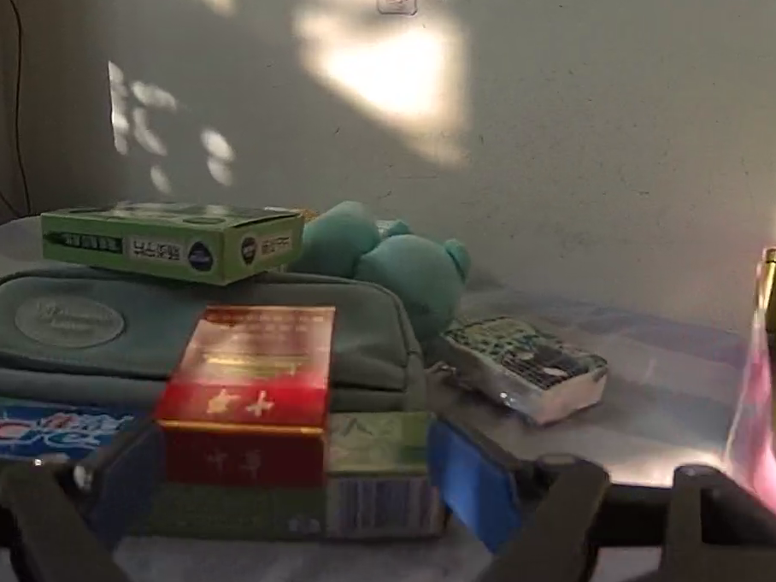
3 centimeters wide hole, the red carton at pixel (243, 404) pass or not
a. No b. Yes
a.
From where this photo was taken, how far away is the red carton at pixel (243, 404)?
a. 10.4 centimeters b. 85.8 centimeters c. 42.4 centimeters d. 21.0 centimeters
d.
